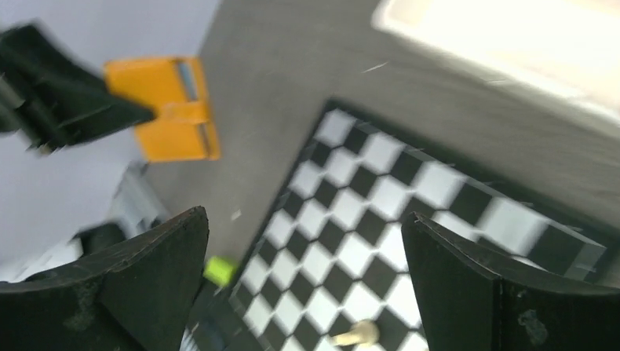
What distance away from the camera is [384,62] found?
1.339 feet

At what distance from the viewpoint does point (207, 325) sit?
0.513 meters

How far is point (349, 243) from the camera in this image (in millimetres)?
367

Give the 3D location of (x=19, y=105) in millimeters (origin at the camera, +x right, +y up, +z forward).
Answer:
(-238, 57, 276)

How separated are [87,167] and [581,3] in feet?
2.788

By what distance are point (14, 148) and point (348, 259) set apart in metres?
0.663

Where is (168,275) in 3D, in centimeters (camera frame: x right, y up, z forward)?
(-4.5, -3.2, 10.8)

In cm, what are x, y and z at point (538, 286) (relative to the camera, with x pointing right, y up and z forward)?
(4.3, -2.1, 6.2)

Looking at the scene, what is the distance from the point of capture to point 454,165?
1.032ft

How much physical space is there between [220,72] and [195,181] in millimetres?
208

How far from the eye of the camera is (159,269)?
101mm

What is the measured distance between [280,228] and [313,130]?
13.1 centimetres

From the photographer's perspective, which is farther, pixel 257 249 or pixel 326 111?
pixel 257 249

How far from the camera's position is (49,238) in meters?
0.744

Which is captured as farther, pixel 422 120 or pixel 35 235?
pixel 35 235

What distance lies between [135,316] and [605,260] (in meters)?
0.296

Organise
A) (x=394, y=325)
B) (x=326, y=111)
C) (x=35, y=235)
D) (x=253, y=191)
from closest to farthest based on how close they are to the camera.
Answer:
(x=394, y=325) → (x=326, y=111) → (x=253, y=191) → (x=35, y=235)

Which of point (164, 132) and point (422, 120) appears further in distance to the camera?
point (422, 120)

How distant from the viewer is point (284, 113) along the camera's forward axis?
0.501 meters

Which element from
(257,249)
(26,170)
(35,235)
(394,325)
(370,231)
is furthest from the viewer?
(35,235)

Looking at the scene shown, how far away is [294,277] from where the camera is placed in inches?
15.98

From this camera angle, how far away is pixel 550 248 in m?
0.257

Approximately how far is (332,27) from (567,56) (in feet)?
0.935
